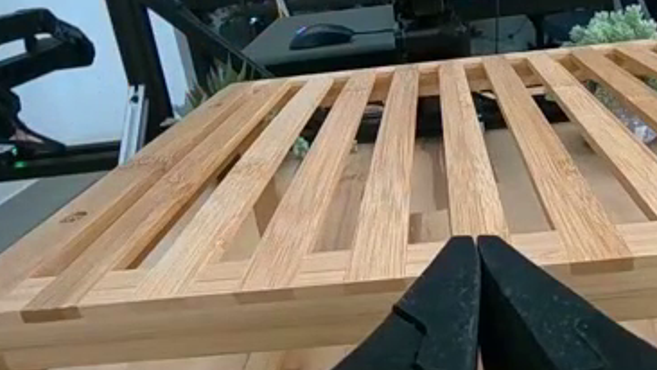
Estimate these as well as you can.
The estimated depth of pixel (573, 167) from the camera is 18.7 cm.
Relative to the camera, pixel (79, 363) sits at a depth of 16.3 cm.
Between pixel (246, 297) and pixel (313, 97), the more distant from the lens is pixel (313, 97).
Measured from the camera, pixel (639, 162) is 18.4 cm away.
A straight line from pixel (573, 167) to pixel (246, 297) would be 11.4 cm long.
Measured from the camera, pixel (447, 297) is 7.6 cm away.
From where the picture was taken, pixel (315, 277) is about 14.9 cm away.
